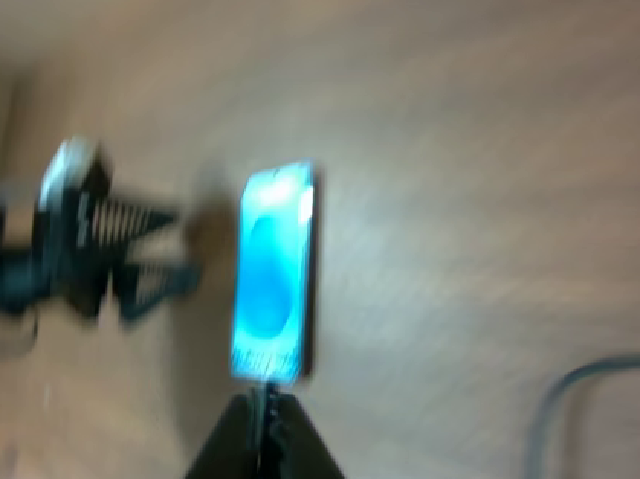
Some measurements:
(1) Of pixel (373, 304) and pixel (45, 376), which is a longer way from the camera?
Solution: Probably pixel (45, 376).
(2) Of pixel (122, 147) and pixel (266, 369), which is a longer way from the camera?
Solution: Probably pixel (122, 147).
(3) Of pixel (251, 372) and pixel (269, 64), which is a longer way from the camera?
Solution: Probably pixel (269, 64).
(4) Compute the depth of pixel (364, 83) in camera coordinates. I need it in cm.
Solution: The depth is 33.6 cm.
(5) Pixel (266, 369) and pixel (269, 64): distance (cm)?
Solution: Roughly 24.1 cm in a straight line.
